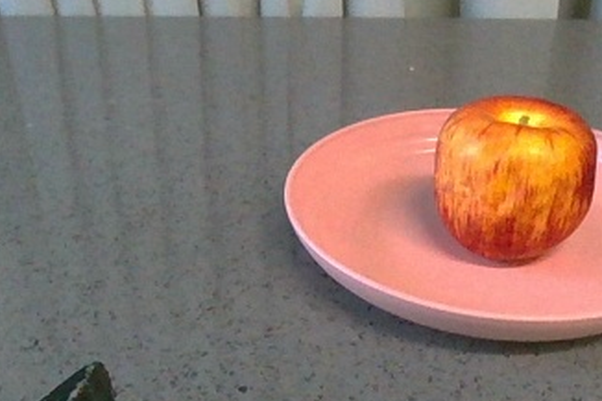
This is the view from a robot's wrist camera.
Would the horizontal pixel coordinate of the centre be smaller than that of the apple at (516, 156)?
yes
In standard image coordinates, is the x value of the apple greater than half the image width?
yes
